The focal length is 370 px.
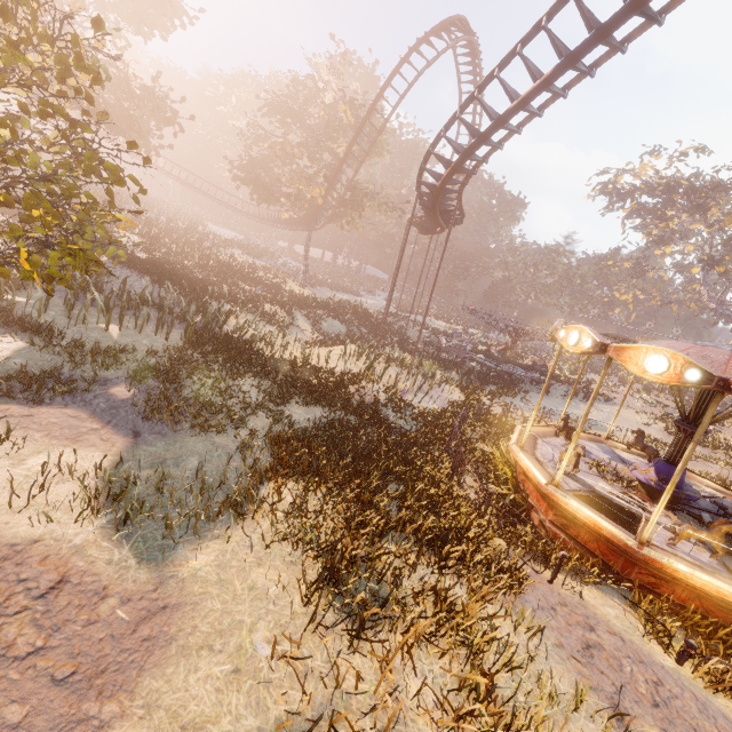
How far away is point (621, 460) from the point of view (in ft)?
39.8

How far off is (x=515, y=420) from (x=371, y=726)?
16183 mm

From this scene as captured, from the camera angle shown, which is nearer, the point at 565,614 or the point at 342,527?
the point at 342,527

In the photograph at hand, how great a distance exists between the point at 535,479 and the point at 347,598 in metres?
6.34

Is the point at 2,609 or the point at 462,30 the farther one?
the point at 462,30

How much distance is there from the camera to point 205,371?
10211 mm

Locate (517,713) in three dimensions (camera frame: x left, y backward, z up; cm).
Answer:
(-151, -366, -347)

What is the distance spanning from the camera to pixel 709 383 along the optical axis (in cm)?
645

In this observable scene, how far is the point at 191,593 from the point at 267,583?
0.86 meters

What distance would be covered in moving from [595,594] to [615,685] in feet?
8.60

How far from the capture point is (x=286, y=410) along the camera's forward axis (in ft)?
35.0

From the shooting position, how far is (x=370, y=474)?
8.46m

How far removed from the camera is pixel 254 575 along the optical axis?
4.64m

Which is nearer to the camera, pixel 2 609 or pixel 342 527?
pixel 2 609

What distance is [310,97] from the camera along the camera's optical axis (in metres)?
38.9

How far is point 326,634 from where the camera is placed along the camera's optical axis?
4.13 m

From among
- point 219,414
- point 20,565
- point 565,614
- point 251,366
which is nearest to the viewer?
point 20,565

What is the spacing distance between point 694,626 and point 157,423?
10.7 m

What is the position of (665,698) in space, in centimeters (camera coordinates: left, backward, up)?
(-400, -490, -445)

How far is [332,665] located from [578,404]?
25.7 meters

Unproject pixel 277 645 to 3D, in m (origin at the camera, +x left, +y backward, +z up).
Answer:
(0.94, -3.90, -2.98)

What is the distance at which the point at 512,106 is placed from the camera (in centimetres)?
1218

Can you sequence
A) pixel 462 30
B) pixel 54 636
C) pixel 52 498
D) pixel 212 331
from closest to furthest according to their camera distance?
pixel 54 636, pixel 52 498, pixel 212 331, pixel 462 30
